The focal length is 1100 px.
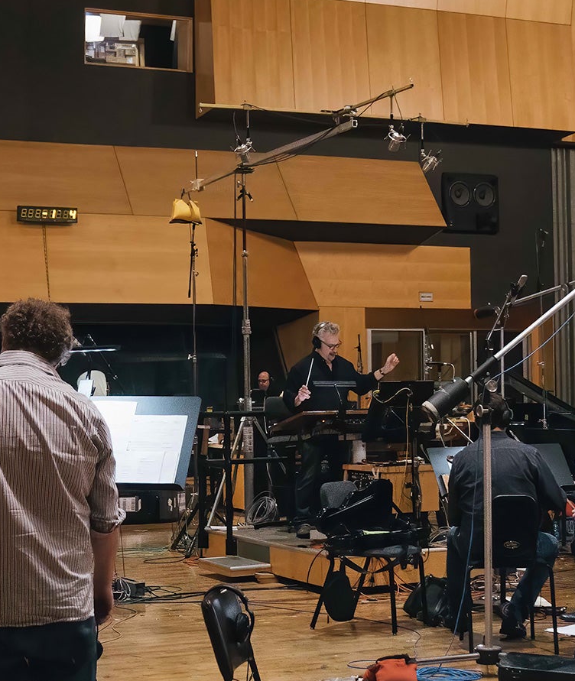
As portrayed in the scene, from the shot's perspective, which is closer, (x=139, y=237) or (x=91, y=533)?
(x=91, y=533)

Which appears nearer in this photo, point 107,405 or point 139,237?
point 107,405

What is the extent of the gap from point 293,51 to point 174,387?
3979 millimetres

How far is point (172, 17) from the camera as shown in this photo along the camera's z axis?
40.5 ft

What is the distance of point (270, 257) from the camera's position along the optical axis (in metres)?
12.3

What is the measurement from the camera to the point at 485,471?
5.11 metres

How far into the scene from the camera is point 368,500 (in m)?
6.18

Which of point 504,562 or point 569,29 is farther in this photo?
point 569,29

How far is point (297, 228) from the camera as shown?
1232 centimetres

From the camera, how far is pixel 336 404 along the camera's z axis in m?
8.52

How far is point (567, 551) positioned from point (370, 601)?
116 inches

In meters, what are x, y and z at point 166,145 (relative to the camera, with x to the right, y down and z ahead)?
(-1.34, -2.15, 12.25)

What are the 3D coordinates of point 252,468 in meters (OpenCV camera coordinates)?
(-0.31, 1.15, 9.80)

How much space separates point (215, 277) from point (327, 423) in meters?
4.07

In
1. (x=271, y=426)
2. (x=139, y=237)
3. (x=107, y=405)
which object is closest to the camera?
(x=107, y=405)

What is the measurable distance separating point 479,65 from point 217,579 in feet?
24.7

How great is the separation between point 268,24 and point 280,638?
8.09 metres

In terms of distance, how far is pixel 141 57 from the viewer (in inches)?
488

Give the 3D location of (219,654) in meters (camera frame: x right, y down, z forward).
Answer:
(-0.21, 0.95, 3.29)

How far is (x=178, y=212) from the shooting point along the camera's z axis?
1000cm

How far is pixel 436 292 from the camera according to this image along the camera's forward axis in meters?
12.9

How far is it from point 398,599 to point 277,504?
110 inches

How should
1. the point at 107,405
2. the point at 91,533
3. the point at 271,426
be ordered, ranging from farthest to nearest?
the point at 271,426 > the point at 107,405 > the point at 91,533
